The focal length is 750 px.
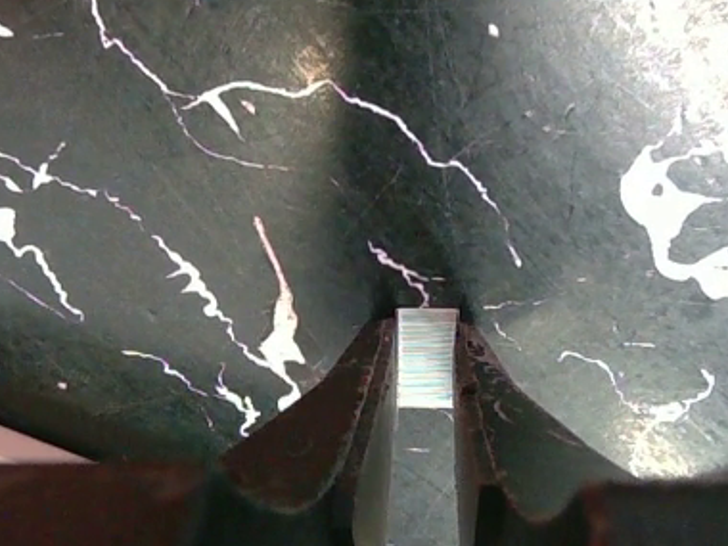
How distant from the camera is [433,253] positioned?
14.2 cm

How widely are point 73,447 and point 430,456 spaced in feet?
0.27

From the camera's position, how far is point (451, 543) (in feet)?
0.60

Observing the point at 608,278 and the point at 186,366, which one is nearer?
the point at 608,278

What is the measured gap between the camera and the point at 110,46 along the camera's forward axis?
0.424 ft

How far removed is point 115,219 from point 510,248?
0.247 feet

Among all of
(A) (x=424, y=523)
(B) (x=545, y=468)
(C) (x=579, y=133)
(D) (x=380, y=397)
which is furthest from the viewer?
(A) (x=424, y=523)

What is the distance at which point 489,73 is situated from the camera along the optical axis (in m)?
0.12

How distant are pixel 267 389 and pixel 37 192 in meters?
0.06

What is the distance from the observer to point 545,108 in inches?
4.95

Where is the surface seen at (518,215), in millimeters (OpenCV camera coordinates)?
(29, -11, 136)

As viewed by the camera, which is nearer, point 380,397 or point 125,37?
point 380,397

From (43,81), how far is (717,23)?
115 millimetres

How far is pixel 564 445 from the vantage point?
83 millimetres

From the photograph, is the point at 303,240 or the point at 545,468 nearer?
the point at 545,468

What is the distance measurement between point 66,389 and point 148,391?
18mm

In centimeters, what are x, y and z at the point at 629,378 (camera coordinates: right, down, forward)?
(5.5, 2.2, 15.2)

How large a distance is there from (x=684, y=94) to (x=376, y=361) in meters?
0.07

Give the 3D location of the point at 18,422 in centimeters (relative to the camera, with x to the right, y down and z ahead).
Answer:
(-7.7, 3.3, 17.6)

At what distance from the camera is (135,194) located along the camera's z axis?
143mm

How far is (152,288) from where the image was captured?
15.3 centimetres

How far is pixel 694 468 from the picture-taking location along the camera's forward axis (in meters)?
0.16

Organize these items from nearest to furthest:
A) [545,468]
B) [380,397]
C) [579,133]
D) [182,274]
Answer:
[545,468]
[380,397]
[579,133]
[182,274]
